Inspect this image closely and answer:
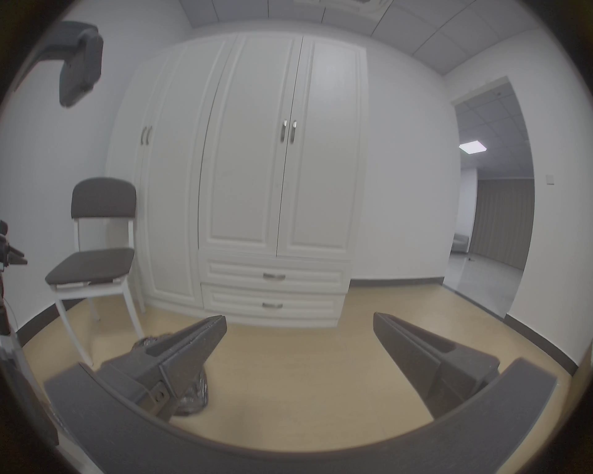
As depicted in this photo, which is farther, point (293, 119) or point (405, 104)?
point (405, 104)

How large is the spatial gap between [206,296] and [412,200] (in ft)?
6.010

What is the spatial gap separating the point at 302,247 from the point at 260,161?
444 millimetres

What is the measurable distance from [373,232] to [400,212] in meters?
0.346

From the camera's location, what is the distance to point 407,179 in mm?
1273

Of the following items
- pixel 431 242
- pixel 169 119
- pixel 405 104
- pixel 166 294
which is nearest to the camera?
pixel 169 119

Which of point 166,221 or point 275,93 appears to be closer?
point 275,93

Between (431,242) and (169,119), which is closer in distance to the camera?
(169,119)

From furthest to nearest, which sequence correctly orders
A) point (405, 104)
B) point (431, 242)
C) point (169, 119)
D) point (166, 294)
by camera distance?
point (431, 242), point (405, 104), point (166, 294), point (169, 119)

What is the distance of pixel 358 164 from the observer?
2.327 feet

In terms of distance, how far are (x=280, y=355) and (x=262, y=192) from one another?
0.781 m

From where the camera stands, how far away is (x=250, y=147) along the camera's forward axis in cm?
66.0

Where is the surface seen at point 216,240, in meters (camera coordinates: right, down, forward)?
(-0.389, 0.014, 0.732)

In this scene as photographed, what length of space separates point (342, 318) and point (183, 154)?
1.336m

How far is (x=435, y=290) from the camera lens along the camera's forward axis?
4.693ft

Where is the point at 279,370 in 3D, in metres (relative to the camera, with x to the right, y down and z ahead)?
(-0.075, 0.585, 0.578)

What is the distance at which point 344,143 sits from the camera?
0.686 meters

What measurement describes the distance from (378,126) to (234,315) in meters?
1.825

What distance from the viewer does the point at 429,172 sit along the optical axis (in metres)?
1.278

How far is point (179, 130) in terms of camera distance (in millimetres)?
602

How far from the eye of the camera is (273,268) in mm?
768

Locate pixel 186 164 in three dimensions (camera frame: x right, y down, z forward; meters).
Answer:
(-0.536, -0.354, 0.644)

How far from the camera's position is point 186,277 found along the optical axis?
756 mm
